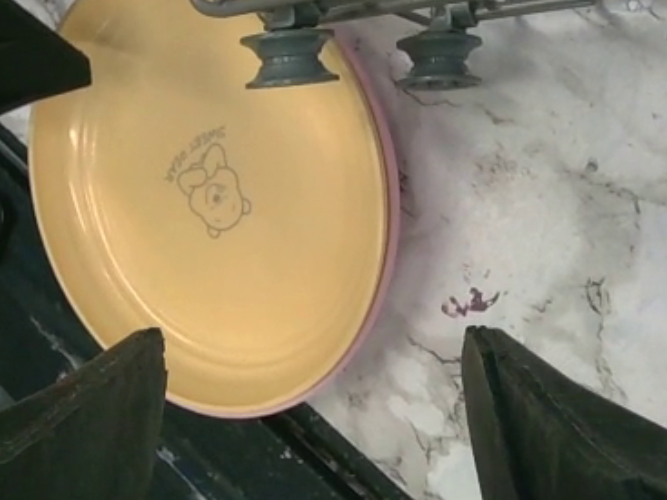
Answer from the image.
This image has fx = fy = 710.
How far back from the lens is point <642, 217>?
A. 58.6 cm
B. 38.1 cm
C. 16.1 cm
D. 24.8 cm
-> D
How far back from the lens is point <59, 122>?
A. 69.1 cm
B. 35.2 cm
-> B
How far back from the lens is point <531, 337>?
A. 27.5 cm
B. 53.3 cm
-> A
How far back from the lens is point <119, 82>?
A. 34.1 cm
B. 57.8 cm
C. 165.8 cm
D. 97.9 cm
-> A
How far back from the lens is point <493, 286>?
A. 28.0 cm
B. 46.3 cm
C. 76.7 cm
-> A
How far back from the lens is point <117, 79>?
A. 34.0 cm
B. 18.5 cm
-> A
